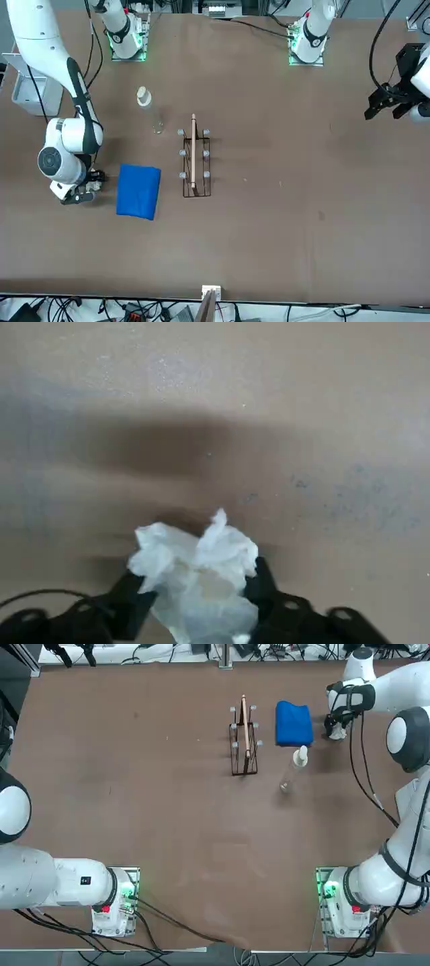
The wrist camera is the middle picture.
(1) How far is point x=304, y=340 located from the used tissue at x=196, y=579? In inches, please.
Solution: 5.3
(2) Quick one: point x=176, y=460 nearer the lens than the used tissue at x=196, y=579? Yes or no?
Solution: no
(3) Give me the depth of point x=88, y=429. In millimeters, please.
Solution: 135
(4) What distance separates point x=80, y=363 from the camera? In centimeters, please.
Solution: 12.6
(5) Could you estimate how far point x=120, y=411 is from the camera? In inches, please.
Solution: 5.3
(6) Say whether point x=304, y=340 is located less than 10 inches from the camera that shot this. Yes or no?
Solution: yes
